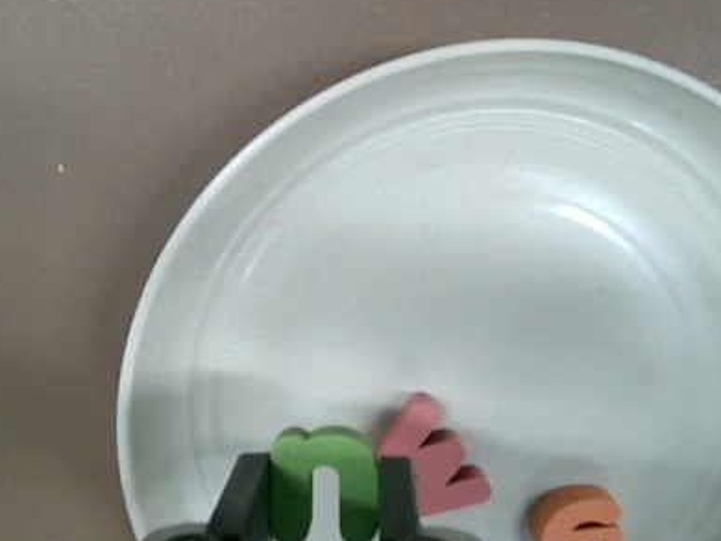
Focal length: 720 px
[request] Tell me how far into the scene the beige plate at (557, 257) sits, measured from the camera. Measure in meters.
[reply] 0.198
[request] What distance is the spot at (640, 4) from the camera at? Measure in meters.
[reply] 0.188
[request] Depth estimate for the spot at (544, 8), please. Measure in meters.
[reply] 0.187
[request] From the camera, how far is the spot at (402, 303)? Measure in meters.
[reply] 0.198
